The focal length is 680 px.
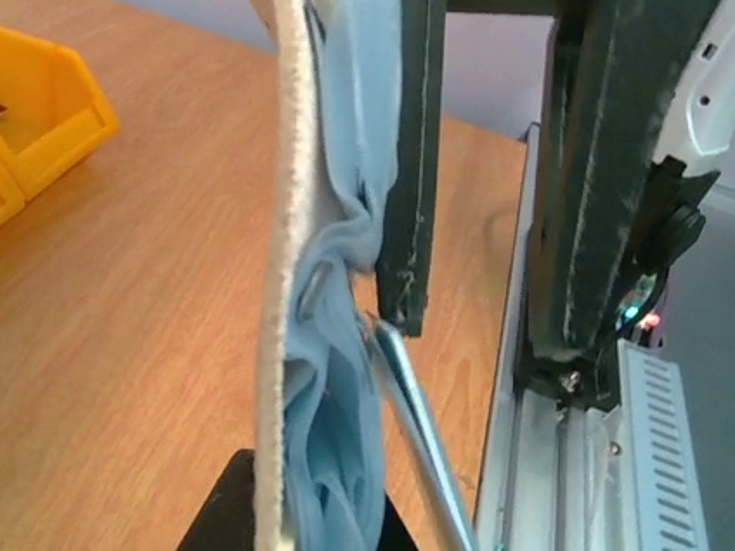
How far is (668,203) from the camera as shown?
427 millimetres

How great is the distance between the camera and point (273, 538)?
6.1 cm

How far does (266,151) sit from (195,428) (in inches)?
11.73

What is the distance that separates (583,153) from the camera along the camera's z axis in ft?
0.28

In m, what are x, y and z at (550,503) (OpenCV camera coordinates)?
(0.103, 0.130, 0.405)

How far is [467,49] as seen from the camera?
0.74 meters

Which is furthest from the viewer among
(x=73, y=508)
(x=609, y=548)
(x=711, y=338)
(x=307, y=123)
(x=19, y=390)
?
(x=711, y=338)

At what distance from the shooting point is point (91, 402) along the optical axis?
14.20 inches

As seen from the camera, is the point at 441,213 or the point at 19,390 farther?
the point at 441,213

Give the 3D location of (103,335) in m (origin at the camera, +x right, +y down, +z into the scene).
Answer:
(-0.159, 0.036, 0.396)

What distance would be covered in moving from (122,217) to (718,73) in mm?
388

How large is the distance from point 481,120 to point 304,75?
74.7 centimetres

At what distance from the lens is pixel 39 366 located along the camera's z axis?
0.37 meters

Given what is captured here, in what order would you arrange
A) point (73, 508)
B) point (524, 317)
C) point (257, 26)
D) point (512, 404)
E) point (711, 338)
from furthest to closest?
point (257, 26)
point (711, 338)
point (524, 317)
point (512, 404)
point (73, 508)

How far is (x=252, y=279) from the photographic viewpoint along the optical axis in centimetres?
46.9

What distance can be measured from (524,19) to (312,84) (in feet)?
2.32

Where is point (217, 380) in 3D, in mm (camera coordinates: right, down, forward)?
(-89, 62, 397)

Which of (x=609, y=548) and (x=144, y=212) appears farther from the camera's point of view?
(x=144, y=212)

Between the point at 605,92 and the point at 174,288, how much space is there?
393 millimetres

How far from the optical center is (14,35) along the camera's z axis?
0.48m

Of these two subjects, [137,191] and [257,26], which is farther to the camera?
[257,26]

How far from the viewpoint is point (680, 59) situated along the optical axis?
82 mm

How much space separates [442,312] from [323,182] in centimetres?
43.8
